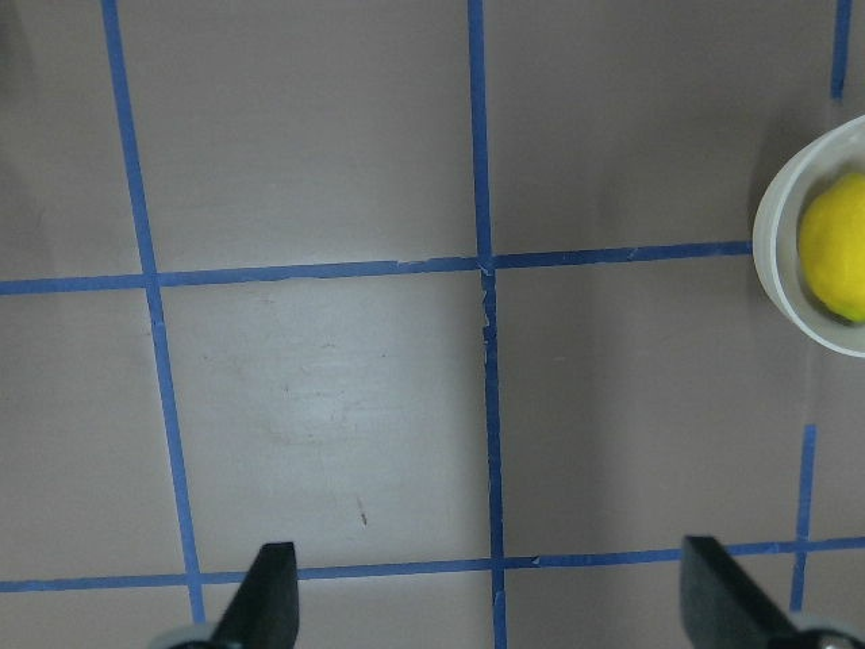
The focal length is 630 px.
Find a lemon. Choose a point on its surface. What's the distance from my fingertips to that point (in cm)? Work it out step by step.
Where the fingertips would meet: at (484, 551), depth ≈ 16.0 cm
Lemon: at (833, 222), depth ≈ 39.6 cm
Forward = object depth − fingertip depth = 39.6 − 16.0 = 23.6 cm
Right of the fingertips ≈ 23.9 cm
Down from the fingertips ≈ -12.4 cm
Straight-line distance = √(forward² + right² + down²) = √(23.6² + 23.9² + (-12.4)²) = 35.8 cm
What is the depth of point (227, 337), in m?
0.458
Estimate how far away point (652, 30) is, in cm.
41.6
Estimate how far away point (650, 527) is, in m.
0.492
